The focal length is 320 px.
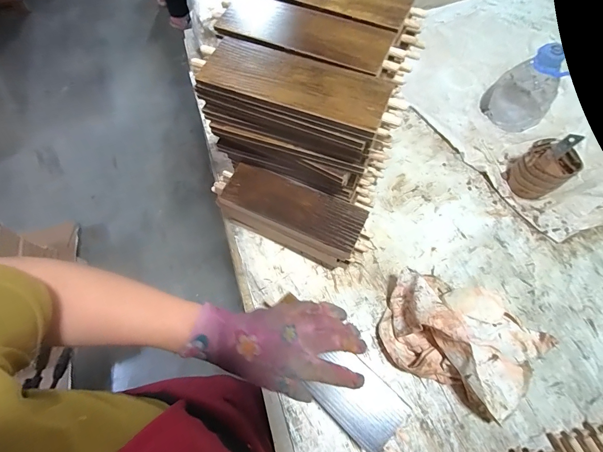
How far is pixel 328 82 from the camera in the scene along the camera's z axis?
308 millimetres

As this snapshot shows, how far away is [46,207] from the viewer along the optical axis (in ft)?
5.163

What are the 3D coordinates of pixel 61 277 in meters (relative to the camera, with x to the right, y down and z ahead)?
(-0.224, 0.048, 0.301)

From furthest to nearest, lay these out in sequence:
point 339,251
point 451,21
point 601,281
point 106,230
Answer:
point 106,230 > point 451,21 > point 601,281 > point 339,251

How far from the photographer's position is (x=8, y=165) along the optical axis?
175.0 centimetres

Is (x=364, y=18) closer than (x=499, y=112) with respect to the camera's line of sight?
Yes

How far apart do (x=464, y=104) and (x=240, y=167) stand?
0.435 m

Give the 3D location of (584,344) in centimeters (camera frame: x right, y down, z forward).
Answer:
(37.3, 15.6, 42.5)

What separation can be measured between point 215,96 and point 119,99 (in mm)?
2079

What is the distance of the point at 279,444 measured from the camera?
38.8cm

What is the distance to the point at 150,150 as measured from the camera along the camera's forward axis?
69.20 inches

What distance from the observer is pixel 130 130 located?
1.827 meters

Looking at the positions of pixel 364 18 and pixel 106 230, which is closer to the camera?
pixel 364 18

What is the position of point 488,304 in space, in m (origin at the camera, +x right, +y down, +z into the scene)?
(0.242, 0.102, 0.419)

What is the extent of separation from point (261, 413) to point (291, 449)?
2.74 inches

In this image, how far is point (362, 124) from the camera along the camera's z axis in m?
0.288

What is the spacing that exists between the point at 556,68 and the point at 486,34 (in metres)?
0.241

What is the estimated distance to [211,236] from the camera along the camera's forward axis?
1481mm

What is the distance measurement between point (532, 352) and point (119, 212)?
1.672 m

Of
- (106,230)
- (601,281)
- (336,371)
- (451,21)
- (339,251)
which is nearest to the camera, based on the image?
(336,371)

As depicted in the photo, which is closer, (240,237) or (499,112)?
(240,237)

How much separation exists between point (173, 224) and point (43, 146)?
946mm

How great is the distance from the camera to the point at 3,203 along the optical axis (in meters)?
1.583
